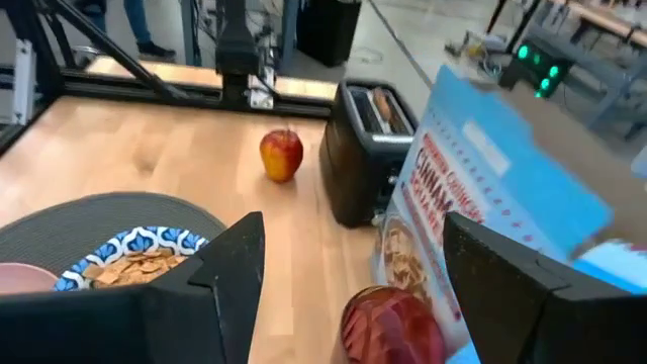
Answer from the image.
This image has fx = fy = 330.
What's the distance to the point at (412, 228) from the camera position?
(A) 35.4 cm
(B) 68.5 cm
A
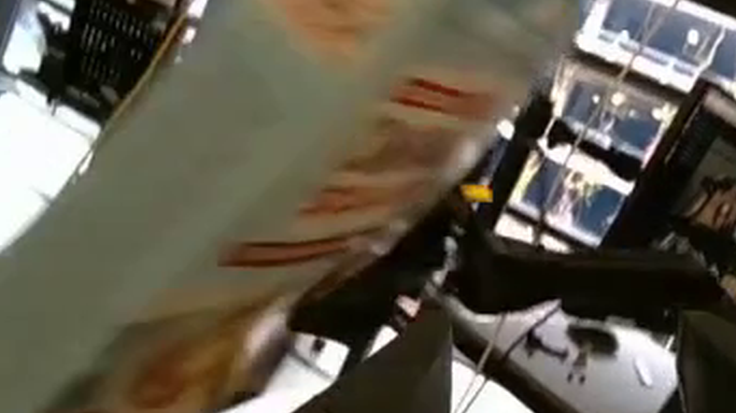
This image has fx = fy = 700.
What's the distance to the point at (532, 336) from the camera position?
(A) 359.8 cm
(B) 206.9 cm
(C) 68.4 cm
(D) 119.0 cm
D
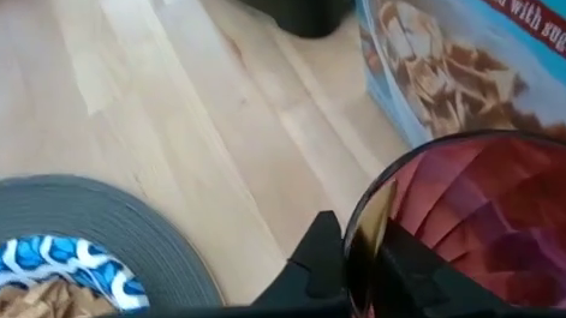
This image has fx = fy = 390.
What's the distance to the point at (69, 39) from the camera position?
(A) 84.6 cm
(B) 59.6 cm
(C) 41.9 cm
(D) 29.5 cm
C
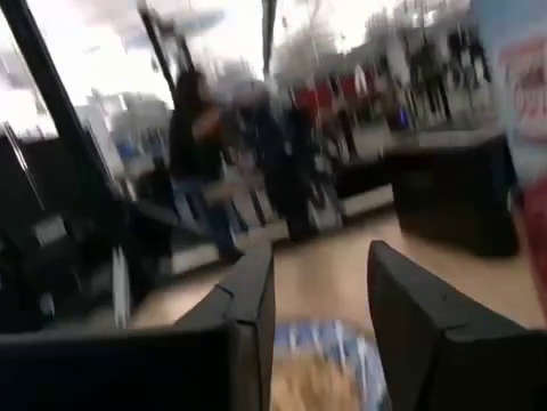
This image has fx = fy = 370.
What's the distance to the point at (409, 75) from the camera position?
(A) 327.4 cm
(B) 541.0 cm
A
